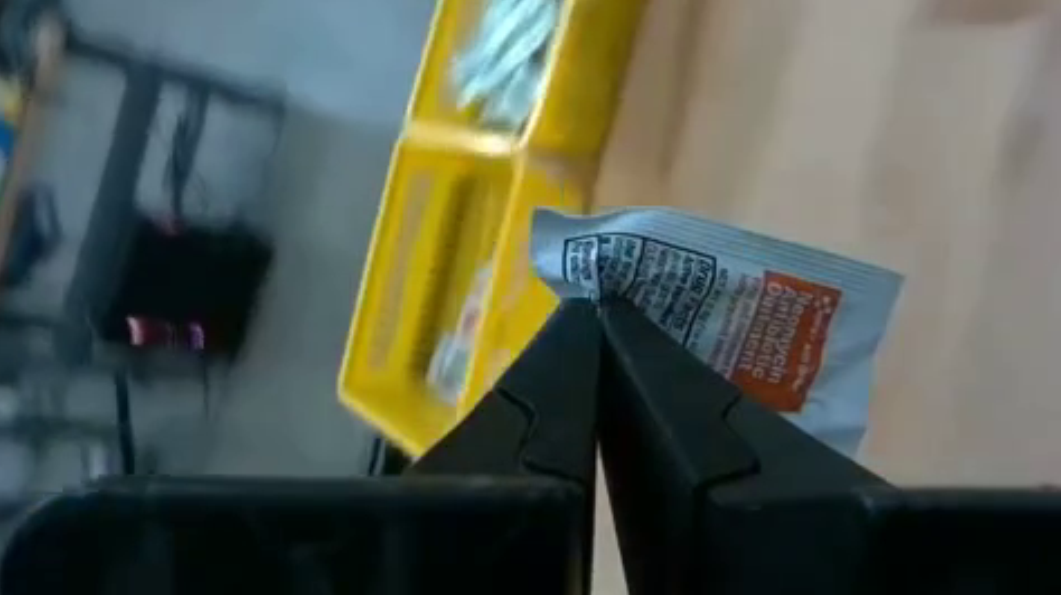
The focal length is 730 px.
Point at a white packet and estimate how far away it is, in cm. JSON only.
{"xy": [768, 305], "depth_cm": 10.8}
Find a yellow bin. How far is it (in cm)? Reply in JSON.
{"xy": [565, 133], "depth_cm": 34.2}
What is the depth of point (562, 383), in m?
0.078
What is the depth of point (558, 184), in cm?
34.4
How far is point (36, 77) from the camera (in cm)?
239.0
